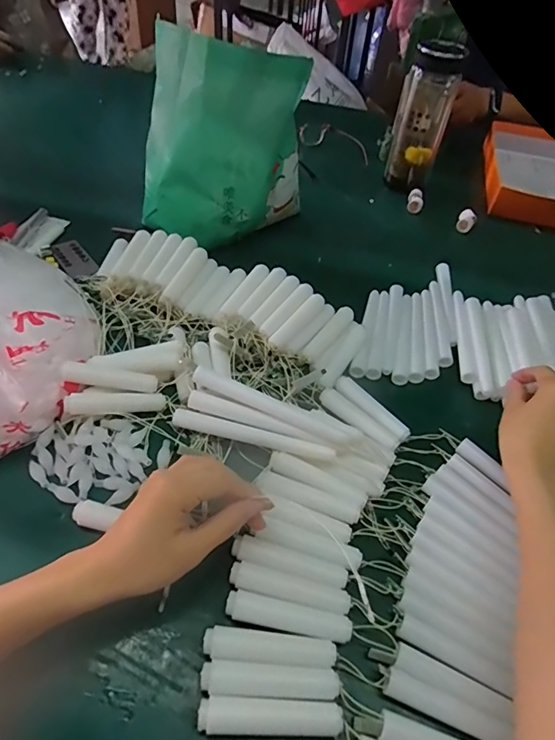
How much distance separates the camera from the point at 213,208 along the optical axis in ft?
1.967

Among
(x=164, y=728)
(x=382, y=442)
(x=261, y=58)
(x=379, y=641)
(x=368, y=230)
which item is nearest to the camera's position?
(x=164, y=728)

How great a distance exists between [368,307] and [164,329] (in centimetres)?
24.8

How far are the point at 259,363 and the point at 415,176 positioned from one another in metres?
0.502

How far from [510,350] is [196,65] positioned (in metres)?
0.463

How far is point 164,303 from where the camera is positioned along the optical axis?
0.522 m

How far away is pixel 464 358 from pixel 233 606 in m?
0.350

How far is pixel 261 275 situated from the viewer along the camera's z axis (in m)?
0.541

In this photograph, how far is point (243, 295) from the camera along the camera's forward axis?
1.704 feet

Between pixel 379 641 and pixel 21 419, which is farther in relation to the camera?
pixel 21 419

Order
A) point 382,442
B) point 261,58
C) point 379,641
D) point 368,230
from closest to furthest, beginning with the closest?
point 379,641, point 382,442, point 261,58, point 368,230

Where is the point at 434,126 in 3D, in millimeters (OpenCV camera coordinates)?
(248, -384, 732)

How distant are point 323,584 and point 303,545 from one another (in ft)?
0.104

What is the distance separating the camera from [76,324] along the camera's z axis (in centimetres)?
47.0

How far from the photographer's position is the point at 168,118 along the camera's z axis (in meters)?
0.580

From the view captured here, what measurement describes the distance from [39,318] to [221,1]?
8.273 feet

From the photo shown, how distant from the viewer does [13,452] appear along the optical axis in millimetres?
417

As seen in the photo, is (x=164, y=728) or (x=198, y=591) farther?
(x=198, y=591)

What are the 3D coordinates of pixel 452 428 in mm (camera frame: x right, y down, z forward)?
(175, 59, 462)

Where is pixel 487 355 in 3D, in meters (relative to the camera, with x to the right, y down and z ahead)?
(0.231, -0.016, 0.508)

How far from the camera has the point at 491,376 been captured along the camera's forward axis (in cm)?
48.6

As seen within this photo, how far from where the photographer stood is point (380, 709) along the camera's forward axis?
29.8 cm

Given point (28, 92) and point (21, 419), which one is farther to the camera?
point (28, 92)
